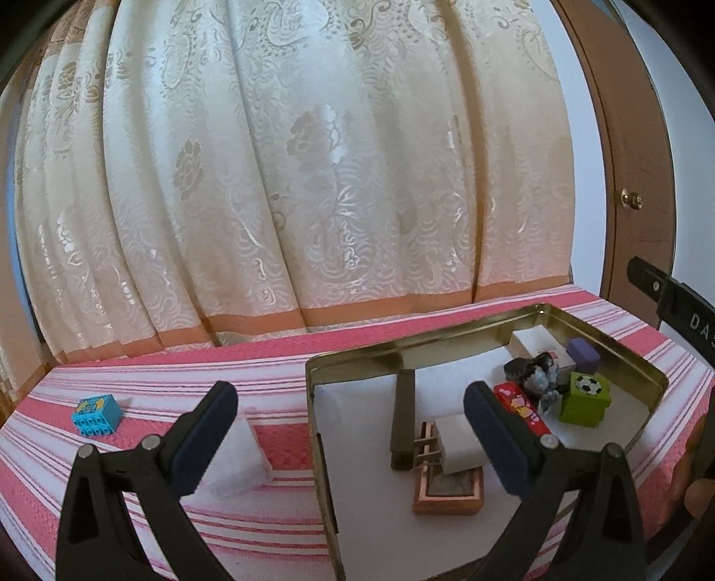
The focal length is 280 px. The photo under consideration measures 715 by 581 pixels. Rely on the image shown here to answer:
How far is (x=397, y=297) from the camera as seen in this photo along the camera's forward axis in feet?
1.305

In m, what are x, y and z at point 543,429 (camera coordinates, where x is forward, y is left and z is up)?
(0.135, -0.130, -0.082)

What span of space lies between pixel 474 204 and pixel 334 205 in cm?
20.3

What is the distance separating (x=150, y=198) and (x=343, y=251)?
0.289m

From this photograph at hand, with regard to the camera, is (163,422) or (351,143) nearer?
(163,422)

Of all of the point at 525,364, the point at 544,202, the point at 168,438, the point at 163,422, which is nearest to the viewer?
the point at 168,438

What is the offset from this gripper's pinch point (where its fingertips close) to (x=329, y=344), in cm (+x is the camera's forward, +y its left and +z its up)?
(22.7, 2.7, -1.7)

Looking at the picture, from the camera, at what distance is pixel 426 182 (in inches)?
13.30

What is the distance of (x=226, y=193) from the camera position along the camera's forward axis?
295 millimetres

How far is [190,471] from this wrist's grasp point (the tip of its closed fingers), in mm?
86

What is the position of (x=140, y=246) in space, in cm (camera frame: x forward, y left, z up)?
(29.0, 28.8, 8.2)

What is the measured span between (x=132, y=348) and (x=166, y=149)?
0.332m

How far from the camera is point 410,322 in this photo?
387mm

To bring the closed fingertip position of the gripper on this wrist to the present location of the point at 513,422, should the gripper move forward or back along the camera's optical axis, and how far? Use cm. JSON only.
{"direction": "back", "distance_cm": 5.8}

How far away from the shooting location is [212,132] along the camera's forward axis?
260mm

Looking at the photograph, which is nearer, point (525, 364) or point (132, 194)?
point (525, 364)

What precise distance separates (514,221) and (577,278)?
347 mm

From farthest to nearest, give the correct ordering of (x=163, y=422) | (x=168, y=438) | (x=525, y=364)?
(x=163, y=422) → (x=525, y=364) → (x=168, y=438)

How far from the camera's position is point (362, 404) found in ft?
0.764

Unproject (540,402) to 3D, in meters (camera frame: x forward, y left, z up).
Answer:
(0.159, -0.143, -0.072)

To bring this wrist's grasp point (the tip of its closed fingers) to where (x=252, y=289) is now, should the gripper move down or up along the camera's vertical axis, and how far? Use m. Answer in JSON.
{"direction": "up", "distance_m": 0.057}

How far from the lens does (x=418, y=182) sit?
0.340m

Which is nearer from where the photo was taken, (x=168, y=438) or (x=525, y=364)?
(x=168, y=438)

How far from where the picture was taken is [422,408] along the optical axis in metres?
0.220

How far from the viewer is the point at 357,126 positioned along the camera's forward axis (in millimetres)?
287

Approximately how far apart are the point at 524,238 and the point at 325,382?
38.3cm

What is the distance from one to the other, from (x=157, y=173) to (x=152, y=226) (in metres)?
0.093
